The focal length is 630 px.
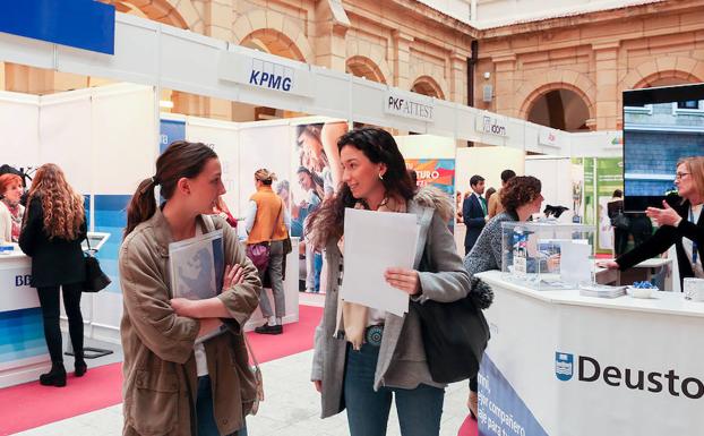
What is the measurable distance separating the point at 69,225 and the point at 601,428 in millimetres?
4081

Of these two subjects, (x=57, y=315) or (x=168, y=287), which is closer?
(x=168, y=287)

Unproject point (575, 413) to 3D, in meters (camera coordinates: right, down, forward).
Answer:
(0.99, 0.87, 2.80)

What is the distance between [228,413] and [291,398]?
270 cm

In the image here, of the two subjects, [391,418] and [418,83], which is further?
[418,83]

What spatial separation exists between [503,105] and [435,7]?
13.0 ft

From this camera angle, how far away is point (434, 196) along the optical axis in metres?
2.10

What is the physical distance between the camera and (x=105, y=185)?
6473mm

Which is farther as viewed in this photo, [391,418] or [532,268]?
[391,418]

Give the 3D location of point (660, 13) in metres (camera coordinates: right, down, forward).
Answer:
(8.44, -5.60, 17.34)

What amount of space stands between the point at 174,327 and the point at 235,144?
26.4 ft

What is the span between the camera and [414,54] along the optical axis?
17.8m

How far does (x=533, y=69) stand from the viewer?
19.7 meters

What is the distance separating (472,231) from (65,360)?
5.63 metres

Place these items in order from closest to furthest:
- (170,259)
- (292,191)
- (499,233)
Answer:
(170,259) → (499,233) → (292,191)

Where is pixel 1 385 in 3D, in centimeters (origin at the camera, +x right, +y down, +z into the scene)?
(-276, 132, 500)

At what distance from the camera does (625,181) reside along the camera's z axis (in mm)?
4473

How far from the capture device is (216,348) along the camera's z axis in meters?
2.02

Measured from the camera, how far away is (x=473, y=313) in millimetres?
2041

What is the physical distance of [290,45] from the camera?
13.8 metres

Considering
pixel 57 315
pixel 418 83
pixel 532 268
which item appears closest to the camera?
pixel 532 268

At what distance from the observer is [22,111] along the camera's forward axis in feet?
24.6

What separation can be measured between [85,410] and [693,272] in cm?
405
